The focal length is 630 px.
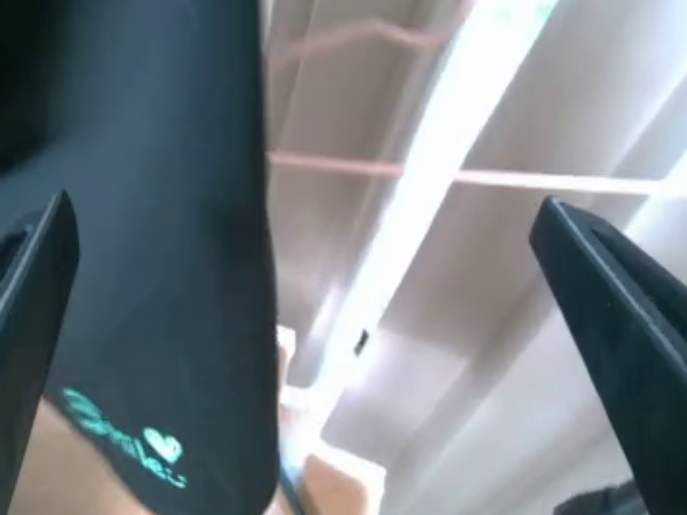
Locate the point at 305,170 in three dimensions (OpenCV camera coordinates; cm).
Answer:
(-6.6, -14.6, 104.4)

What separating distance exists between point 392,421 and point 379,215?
0.40m

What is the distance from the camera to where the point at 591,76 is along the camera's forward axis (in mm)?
597

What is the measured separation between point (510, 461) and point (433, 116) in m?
0.45

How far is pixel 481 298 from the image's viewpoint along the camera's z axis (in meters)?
0.80

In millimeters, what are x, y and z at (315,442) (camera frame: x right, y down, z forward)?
(-59, 369, 1248)

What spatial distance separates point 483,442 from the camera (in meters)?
0.87

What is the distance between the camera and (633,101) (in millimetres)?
571

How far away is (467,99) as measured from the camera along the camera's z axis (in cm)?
70.4

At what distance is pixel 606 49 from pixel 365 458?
86.8cm

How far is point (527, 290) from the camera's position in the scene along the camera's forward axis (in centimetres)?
74.2

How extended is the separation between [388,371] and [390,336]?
0.08m

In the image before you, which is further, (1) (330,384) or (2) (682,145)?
(1) (330,384)

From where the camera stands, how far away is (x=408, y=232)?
85.4 centimetres

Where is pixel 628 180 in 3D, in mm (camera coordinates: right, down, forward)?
(251, -69, 589)

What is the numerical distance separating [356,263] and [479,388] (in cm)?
26.0

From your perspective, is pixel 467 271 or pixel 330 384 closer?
pixel 467 271

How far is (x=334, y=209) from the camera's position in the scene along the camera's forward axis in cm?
104.0

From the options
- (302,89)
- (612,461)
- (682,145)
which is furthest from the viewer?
(302,89)

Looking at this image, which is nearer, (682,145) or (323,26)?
(682,145)

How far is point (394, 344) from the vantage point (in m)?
0.98

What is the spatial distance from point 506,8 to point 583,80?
0.11 meters

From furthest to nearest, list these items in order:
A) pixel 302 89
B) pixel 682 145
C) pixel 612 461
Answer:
pixel 302 89
pixel 612 461
pixel 682 145
